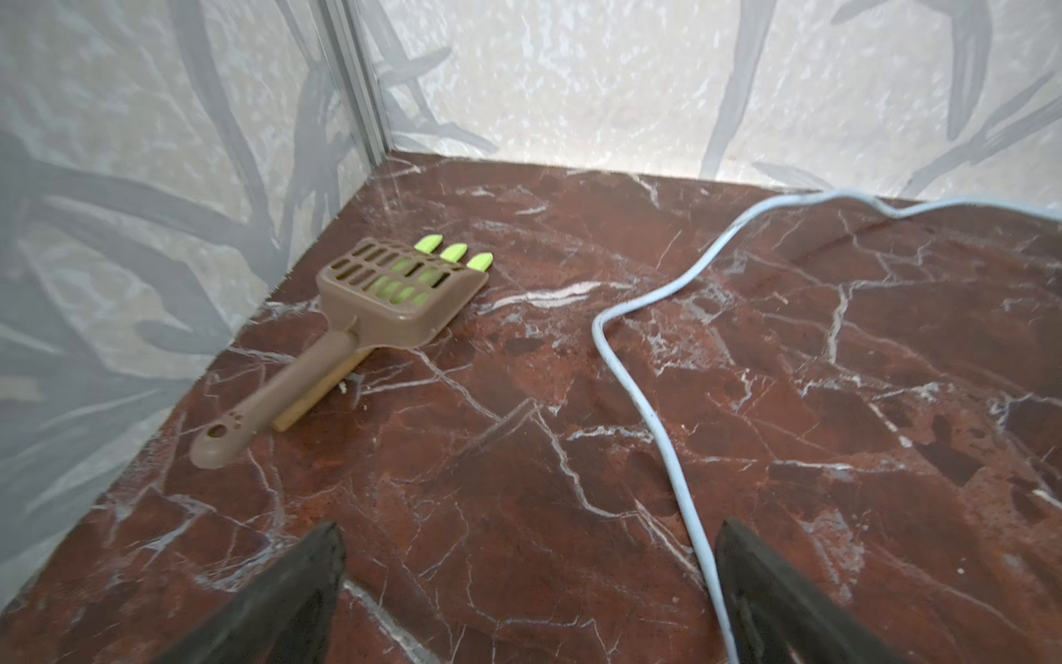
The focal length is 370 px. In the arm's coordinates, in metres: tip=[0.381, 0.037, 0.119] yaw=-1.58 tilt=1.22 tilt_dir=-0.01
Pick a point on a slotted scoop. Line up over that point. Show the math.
Slotted scoop: at (392, 291)
Where the gripper would land: (528, 609)
Error right in the image ≈ -0.087 m
Error up in the image ≈ 0.149 m
Image right, in the arm's axes = (cos(yaw), sin(yaw)) = (cos(-1.58), sin(-1.58)) = (-0.009, -1.000)
Image up, in the arm's axes = (-sin(yaw), cos(yaw)) = (1.000, -0.009)
Move = error right × image right + error up × image up = -0.087 × (-0.009, -1.000) + 0.149 × (1.000, -0.009) = (0.150, 0.086) m
Target = tip + move = (0.381, 0.037) + (0.150, 0.086) = (0.531, 0.123) m
Distance to move = √(0.150² + 0.086²) = 0.173 m
Lined up already (within 0.02 m)? 0.173 ≥ 0.02, so no
